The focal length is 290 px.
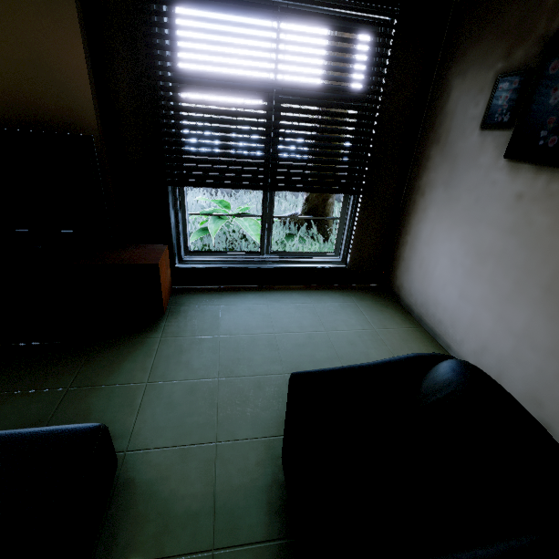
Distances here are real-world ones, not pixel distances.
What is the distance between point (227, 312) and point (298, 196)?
7.21 meters

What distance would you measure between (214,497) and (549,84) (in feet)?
9.98

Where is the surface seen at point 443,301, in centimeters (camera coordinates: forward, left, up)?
(270, -151, -20)

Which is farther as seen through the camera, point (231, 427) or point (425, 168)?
point (425, 168)

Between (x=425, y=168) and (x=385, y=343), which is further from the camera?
(x=425, y=168)

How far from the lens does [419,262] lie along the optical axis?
9.91 feet

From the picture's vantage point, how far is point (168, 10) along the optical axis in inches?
88.0

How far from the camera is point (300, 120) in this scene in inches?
105

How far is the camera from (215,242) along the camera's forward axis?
214 inches

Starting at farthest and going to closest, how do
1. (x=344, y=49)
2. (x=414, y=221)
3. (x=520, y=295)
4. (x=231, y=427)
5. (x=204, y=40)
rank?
1. (x=414, y=221)
2. (x=344, y=49)
3. (x=204, y=40)
4. (x=520, y=295)
5. (x=231, y=427)

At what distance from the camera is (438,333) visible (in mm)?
2775

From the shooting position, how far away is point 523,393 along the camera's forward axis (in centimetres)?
199

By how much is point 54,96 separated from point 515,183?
350 cm

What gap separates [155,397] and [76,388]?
552 millimetres

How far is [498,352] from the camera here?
2.16m

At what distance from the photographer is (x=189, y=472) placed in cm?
158

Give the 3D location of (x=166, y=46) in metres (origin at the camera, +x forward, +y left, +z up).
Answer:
(2.28, 0.90, 1.85)

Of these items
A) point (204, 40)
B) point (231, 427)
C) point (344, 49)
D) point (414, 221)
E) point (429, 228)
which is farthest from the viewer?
point (414, 221)

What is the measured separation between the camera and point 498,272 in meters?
2.15

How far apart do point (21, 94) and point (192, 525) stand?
3.15 m

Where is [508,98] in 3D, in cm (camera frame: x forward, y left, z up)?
(204, -161, 127)

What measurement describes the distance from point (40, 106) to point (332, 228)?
5.27m

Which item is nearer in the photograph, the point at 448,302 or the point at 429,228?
the point at 448,302
